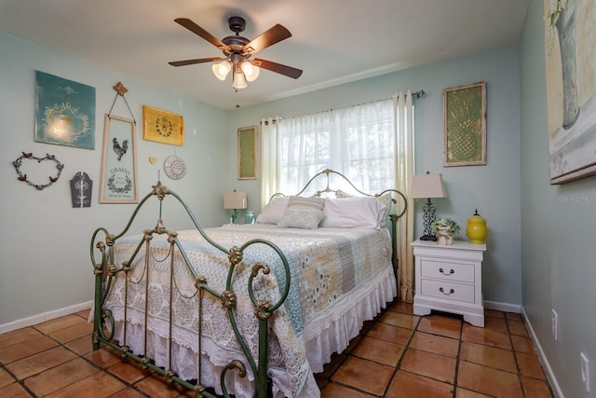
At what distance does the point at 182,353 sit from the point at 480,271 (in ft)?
7.56

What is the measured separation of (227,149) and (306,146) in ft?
4.78

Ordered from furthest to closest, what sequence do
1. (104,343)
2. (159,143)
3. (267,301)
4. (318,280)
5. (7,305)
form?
1. (159,143)
2. (7,305)
3. (104,343)
4. (318,280)
5. (267,301)

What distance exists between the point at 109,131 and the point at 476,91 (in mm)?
3784

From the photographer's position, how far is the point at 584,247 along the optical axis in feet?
3.68

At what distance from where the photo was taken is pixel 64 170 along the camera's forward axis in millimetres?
2797

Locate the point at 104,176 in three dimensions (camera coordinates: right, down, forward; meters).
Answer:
(-2.05, -0.24, 3.09)

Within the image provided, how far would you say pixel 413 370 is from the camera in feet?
5.83

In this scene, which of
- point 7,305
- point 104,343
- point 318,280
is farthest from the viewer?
point 7,305

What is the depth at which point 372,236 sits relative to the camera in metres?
2.60

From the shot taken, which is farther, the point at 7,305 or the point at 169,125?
the point at 169,125

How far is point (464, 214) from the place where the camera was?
2.88m

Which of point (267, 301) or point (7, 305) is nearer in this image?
point (267, 301)

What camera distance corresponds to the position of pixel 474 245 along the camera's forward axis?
2.53 meters

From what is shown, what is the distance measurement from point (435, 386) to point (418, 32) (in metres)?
2.65

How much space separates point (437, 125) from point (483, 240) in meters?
1.23

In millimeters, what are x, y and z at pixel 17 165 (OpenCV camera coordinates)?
(-2418, -289, 2512)

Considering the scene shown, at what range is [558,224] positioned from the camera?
4.81ft

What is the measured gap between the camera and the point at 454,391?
1573 millimetres

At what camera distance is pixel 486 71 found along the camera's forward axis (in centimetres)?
281

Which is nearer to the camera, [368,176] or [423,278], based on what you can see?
[423,278]

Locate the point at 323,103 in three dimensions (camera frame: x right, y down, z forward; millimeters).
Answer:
(328, -1215, 3730)

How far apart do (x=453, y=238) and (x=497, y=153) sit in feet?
2.95
